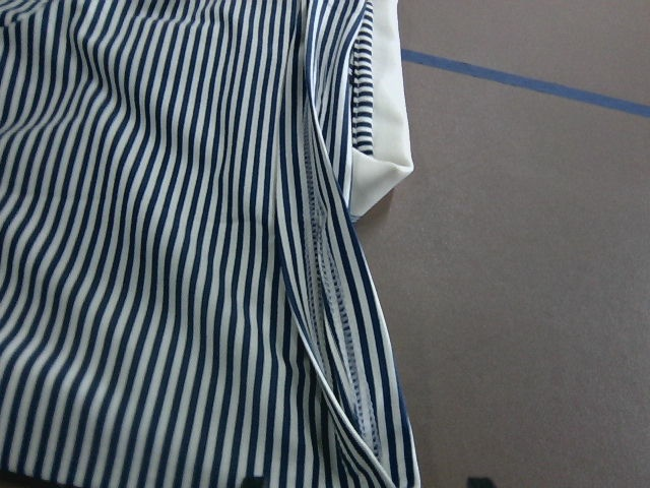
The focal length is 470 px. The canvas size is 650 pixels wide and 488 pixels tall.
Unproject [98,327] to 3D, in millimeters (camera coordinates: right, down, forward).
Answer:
(-93, 35, 192)

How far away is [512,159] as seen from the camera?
271 millimetres

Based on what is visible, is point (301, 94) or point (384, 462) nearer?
point (384, 462)

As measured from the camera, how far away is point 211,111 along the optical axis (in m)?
0.250

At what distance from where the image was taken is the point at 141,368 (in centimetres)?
18.8

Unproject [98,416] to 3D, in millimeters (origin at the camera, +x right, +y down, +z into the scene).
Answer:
(-86, 66, 177)

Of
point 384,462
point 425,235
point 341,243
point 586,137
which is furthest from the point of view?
point 586,137

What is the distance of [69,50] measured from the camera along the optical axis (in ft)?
0.833

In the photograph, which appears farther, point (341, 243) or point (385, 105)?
point (385, 105)

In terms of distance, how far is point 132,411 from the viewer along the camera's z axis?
180 mm

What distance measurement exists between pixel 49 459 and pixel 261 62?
0.696 ft

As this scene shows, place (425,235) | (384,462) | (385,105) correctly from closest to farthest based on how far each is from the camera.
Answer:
(384,462) → (425,235) → (385,105)

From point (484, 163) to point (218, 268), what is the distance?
16.0cm

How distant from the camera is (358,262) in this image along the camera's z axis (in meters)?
0.194

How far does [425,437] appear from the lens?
0.196m

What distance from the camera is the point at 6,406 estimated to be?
0.575 feet

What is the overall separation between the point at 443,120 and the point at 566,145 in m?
0.076

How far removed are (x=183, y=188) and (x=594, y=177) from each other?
229 mm

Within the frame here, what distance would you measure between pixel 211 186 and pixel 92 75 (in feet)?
0.307

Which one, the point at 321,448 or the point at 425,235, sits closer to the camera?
the point at 321,448

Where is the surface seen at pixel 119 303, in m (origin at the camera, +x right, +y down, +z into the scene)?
(-0.088, 0.026, 0.200)

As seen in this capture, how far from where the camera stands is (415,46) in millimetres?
303

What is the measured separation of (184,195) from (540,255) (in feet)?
0.599
